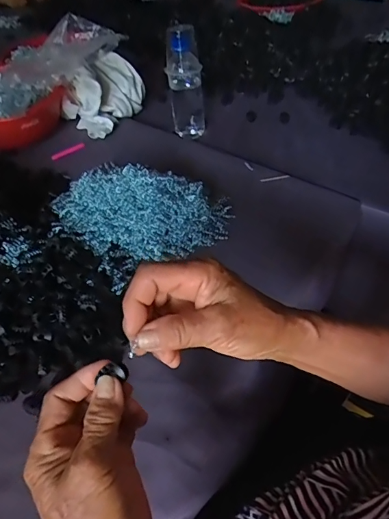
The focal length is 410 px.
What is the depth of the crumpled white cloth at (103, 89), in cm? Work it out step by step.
Endpoints: (63, 117), (132, 66)
Real size ≈ 16.6 cm
Apparent size = √((132 - 63)² + (117 - 66)²) = 86 px
Depth = focal length · real size / apparent size = 410 · 16.6 / 86 = 79.1 cm
